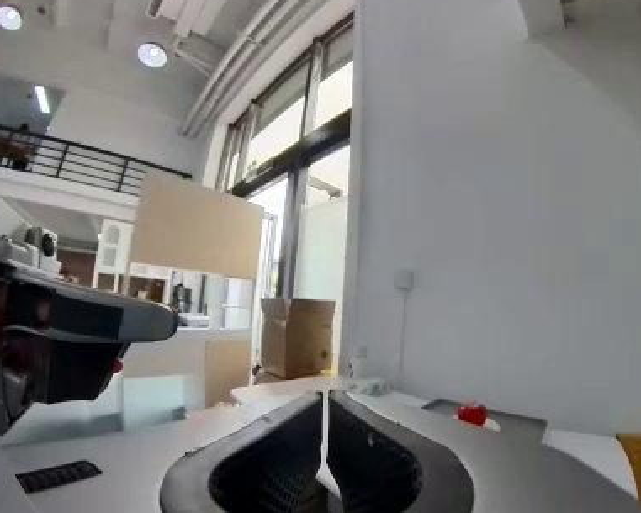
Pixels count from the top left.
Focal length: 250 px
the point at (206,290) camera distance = 4.14 m
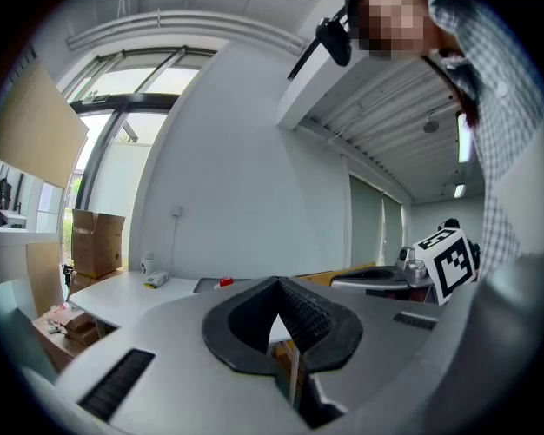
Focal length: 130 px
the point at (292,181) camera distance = 1.37 m
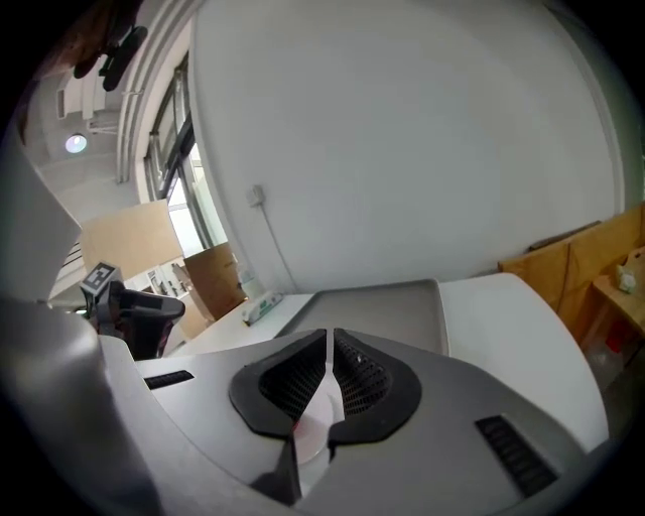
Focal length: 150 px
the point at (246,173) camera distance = 0.67 m
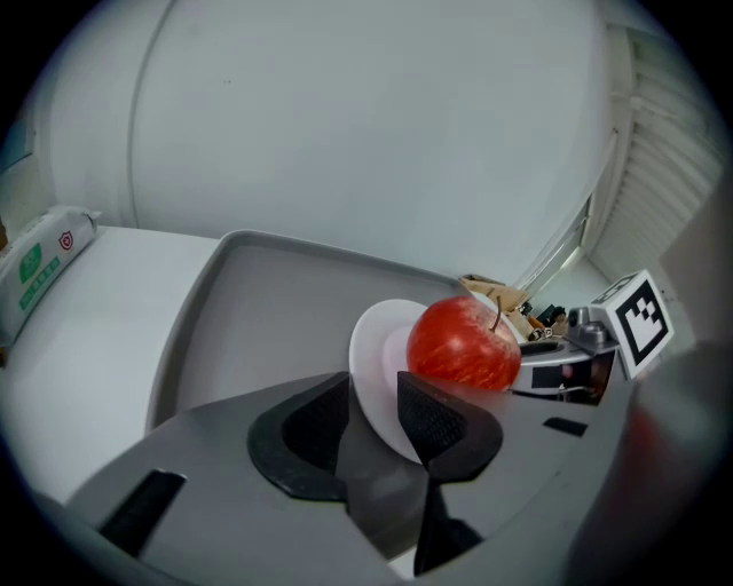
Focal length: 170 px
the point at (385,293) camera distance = 0.21 m
